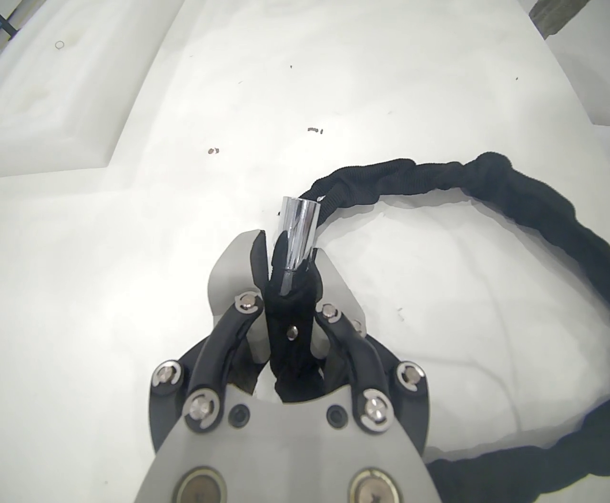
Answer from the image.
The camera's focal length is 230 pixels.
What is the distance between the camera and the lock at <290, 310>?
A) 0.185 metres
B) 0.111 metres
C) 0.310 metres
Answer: B
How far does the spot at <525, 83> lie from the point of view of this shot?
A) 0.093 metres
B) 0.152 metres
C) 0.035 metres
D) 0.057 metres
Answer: B
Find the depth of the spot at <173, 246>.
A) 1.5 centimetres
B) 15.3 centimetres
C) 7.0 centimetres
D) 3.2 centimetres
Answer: B
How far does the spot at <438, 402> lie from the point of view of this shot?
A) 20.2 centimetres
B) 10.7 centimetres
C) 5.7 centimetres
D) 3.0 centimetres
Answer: B
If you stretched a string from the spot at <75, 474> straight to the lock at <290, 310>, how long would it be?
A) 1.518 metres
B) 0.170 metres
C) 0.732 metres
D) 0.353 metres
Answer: B
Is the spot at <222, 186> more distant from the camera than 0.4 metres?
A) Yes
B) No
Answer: B
